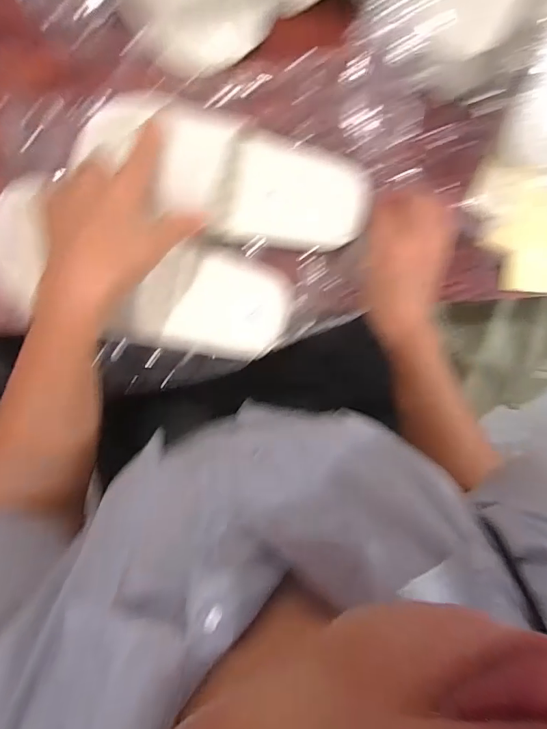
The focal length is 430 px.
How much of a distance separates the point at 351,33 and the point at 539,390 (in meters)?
1.012

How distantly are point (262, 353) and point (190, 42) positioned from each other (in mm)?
295

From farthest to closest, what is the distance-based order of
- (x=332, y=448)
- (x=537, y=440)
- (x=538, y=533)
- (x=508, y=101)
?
(x=537, y=440) > (x=508, y=101) > (x=332, y=448) > (x=538, y=533)

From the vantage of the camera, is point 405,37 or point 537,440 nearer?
point 405,37

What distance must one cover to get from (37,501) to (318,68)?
44.6cm

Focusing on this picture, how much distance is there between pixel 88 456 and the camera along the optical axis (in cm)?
37.1

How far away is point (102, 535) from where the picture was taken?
0.893ft

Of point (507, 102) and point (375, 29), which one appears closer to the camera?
point (375, 29)

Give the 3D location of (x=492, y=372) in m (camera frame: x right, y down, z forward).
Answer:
(0.518, 0.019, 1.015)

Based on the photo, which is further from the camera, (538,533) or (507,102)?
(507,102)

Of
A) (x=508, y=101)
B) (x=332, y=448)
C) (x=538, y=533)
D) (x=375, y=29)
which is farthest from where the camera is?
(x=508, y=101)

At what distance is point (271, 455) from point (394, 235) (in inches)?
9.76

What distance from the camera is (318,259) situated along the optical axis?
0.432 metres

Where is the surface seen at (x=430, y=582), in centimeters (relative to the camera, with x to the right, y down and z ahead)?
(7.2, 10.0, 19.6)

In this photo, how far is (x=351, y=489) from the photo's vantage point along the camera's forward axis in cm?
27.8

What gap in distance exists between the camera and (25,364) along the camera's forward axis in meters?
0.319

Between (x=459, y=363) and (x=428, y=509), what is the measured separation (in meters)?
0.821

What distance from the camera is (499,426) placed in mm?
1311

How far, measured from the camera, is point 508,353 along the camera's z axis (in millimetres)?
1002

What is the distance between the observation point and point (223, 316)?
0.429m

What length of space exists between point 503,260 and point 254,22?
34.9 cm

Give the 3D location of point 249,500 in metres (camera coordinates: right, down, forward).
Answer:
(-0.016, 0.088, 0.276)

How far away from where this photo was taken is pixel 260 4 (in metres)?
0.390
